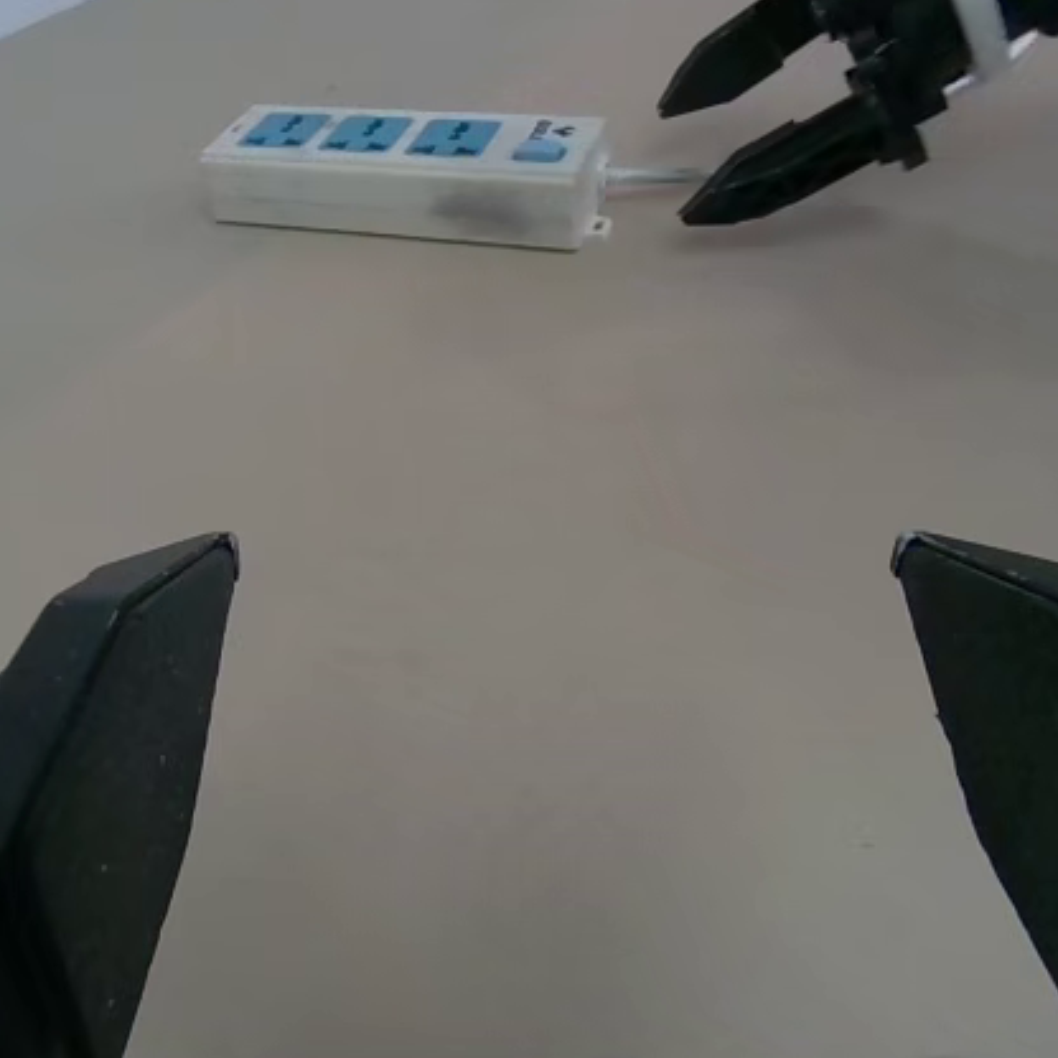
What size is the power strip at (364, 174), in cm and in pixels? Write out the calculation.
Real size ≈ 16.9 cm
Edge pixels: (204, 168), (603, 184)
Size in the image = √((603 - 204)² + (184 - 168)²) = 399 px
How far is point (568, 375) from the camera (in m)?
0.336
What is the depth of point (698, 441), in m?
0.306
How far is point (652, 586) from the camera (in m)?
0.268
